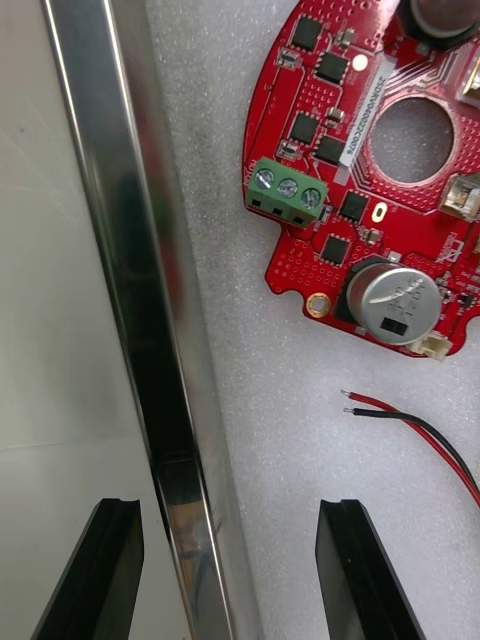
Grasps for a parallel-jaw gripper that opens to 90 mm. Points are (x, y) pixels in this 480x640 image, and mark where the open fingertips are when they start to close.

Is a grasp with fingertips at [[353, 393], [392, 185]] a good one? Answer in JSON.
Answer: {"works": true}

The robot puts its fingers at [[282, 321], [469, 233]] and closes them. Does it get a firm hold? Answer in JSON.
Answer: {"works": true}

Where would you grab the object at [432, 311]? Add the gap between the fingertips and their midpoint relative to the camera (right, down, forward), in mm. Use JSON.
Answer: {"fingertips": [[337, 368], [426, 219]], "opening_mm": 39, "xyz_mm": [34, -5, 90]}

